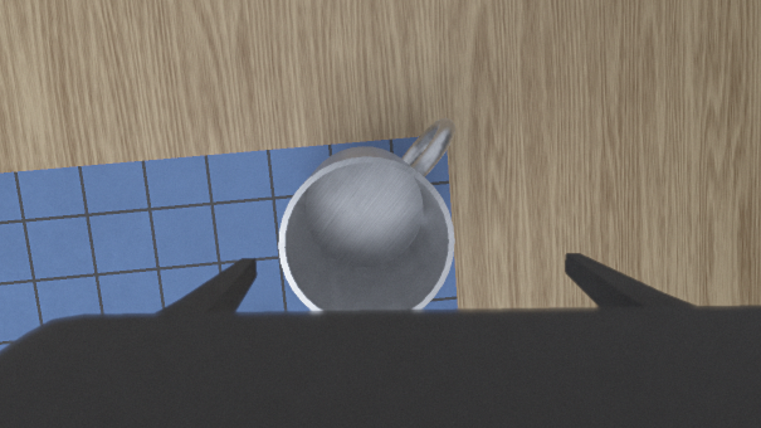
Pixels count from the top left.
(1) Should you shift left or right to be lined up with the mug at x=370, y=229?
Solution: left
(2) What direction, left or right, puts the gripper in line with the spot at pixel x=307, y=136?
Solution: left
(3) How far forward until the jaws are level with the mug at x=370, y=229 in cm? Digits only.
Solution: 16
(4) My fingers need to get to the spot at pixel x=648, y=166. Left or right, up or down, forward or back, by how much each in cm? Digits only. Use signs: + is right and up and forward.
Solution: (19, 0, 18)
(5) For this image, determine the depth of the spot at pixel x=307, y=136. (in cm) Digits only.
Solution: 29
